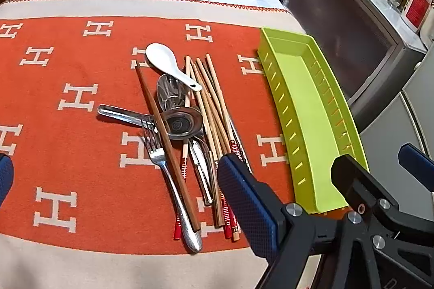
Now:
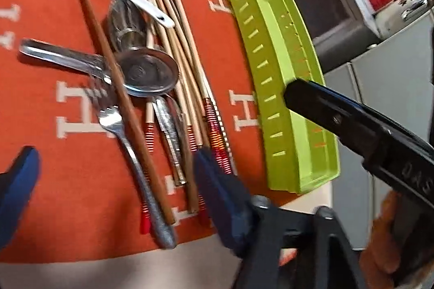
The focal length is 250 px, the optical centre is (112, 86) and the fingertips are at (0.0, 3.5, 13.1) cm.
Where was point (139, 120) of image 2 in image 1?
[176, 156]
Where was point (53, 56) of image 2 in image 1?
[120, 116]
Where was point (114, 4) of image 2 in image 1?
[161, 79]
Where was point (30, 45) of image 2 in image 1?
[104, 108]
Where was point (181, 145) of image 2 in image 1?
[210, 175]
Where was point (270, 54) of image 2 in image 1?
[288, 101]
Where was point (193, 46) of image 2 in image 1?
[223, 103]
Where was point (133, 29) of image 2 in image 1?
[174, 95]
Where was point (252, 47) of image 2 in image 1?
[278, 98]
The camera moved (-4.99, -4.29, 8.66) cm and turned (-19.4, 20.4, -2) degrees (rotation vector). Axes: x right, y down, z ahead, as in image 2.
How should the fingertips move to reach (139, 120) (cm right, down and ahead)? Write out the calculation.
Match in image 1: (176, 156)
Lens distortion: too large to triangulate
Depth by eye ≈ 20.6 cm
Right of the camera = (x − centre x) × depth ÷ focal length = (139 − 112) × 20.6 ÷ 250 = 2.2 cm
Down from the camera = (y − centre y) × depth ÷ focal length = (120 − 86) × 20.6 ÷ 250 = 2.8 cm
From the fingertips = (right, down, depth) − fingertips = (2.2, 2.8, 20.6) − (0.0, 3.5, 13.1) = (2.2, -0.7, 7.5) cm
Between the fingers? no
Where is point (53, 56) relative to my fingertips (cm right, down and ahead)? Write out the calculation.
Match in image 1: (120, 116)
Lens distortion: small
Corrected for the turn = (120, 116) rotated by (19.4, -20.4, 2) degrees = (27, 27)
Shift in y = 27 − 56 = -29 px
Pixels from centre = 27 − 86 = -59 px
Depth = (focal length × move down − pixels from centre × move ahead) ÷ shift = (250 × (-4.29) − (-59) × 8.66) ÷ (-29) = (-1072.5 − (-510.94)) ÷ (-29) = -561.56 ÷ (-29) = 19.4 cm
Right of the camera = (x − centre x) × depth ÷ focal length = (53 − 112) × 19.4 ÷ 250 = -4.6 cm
Down from the camera = (y − centre y) × depth ÷ focal length = (56 − 86) × 19.4 ÷ 250 = -2.3 cm
From the fingertips = (right, down, depth) − fingertips = (-4.6, -2.3, 19.4) − (0.0, 3.5, 13.1) = (-4.6, -5.8, 6.3) cm
Between the fingers? no
